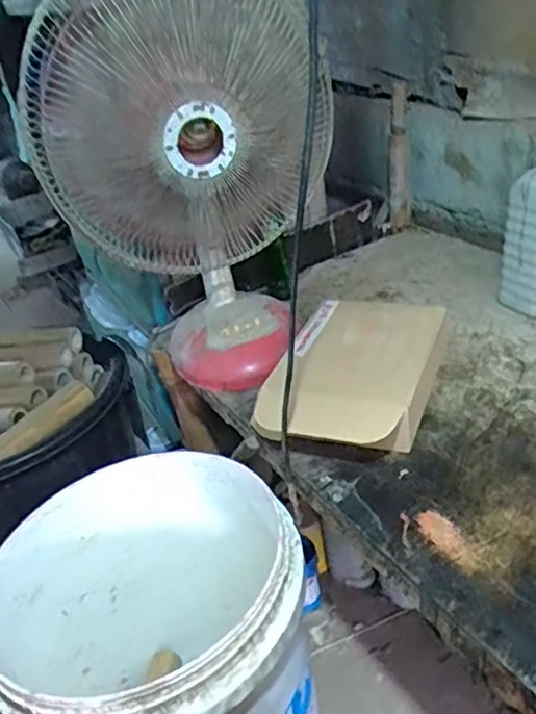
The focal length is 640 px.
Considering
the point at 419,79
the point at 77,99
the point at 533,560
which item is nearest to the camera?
the point at 533,560

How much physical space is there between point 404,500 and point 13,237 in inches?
83.98

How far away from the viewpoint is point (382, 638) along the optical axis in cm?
119.3

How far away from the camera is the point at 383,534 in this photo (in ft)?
2.341

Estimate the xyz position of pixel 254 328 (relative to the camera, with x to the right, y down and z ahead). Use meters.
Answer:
(-0.022, -0.046, 1.046)

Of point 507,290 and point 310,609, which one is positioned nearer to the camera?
point 507,290

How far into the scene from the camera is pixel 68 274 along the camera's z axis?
2.627 metres

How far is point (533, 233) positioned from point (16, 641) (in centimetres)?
94.7

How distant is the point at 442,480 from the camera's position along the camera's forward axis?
2.521ft

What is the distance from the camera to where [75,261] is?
2525 millimetres

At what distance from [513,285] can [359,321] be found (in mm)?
285

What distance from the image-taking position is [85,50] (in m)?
0.775

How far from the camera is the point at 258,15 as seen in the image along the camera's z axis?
75.0 centimetres

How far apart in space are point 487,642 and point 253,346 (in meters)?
0.583

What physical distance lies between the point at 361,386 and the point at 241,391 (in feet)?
0.700

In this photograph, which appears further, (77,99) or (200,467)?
(200,467)

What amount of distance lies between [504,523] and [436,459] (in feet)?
0.425

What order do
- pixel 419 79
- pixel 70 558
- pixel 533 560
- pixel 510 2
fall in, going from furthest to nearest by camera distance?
pixel 419 79
pixel 510 2
pixel 70 558
pixel 533 560

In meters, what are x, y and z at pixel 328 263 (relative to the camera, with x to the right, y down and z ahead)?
(0.127, -0.195, 1.346)

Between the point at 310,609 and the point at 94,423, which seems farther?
the point at 310,609

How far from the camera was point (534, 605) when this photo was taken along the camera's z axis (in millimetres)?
602

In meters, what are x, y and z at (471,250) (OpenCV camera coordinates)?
(0.417, -0.217, 1.301)

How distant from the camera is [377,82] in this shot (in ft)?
4.979
